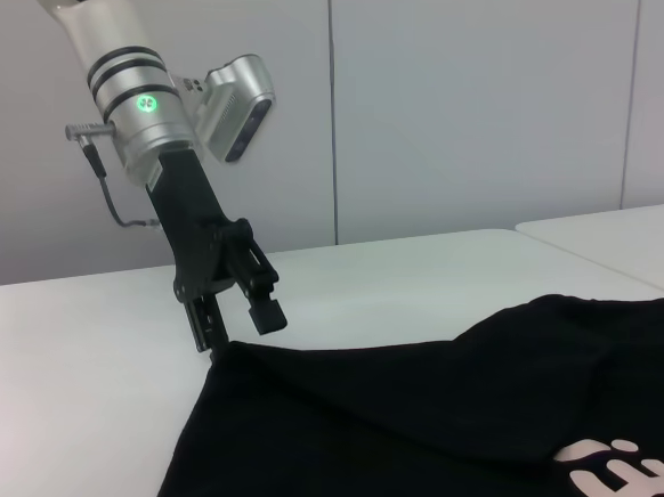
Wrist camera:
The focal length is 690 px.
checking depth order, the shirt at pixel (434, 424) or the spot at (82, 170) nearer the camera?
The shirt at pixel (434, 424)
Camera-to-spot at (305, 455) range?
0.370 m
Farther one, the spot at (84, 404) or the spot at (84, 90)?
The spot at (84, 90)
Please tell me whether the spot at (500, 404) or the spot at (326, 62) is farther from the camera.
The spot at (326, 62)
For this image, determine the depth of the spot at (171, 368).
0.482 m
